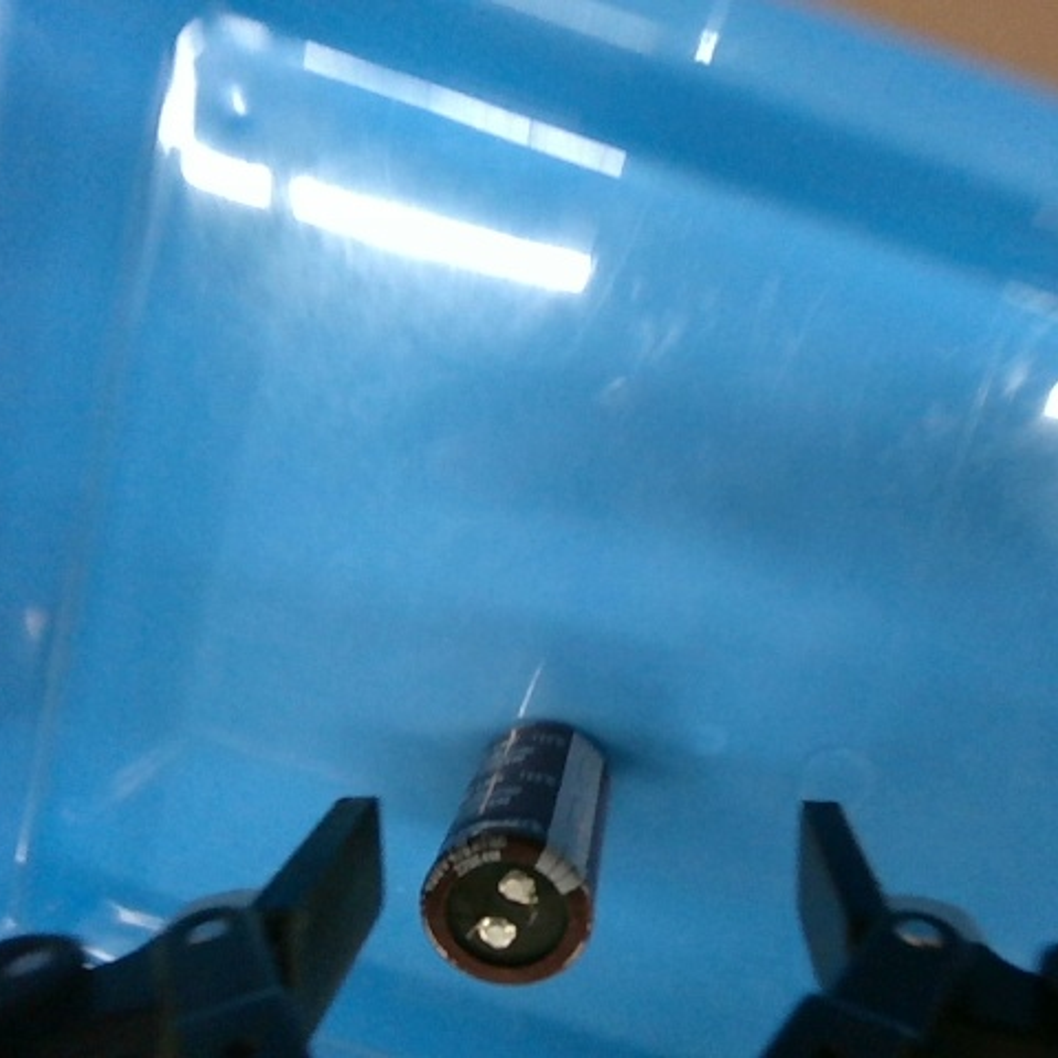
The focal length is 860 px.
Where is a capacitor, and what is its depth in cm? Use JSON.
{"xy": [512, 849], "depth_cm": 14.5}
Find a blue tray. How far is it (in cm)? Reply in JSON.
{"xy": [702, 441], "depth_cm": 17.3}
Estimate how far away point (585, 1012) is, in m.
0.21
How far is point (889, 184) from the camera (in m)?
0.15
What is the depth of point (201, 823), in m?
0.20
